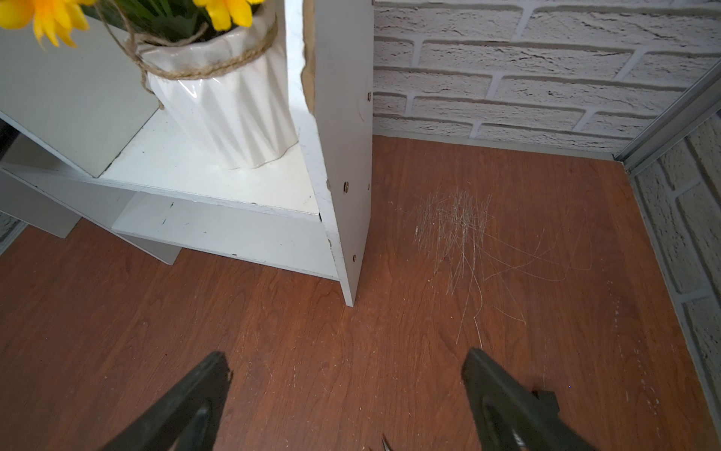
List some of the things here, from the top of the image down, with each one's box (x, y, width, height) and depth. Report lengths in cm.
1. white ceramic vase: [139, 0, 159, 169]; 15.7 cm
2. white wooden shelf: [0, 0, 373, 306]; 19.5 cm

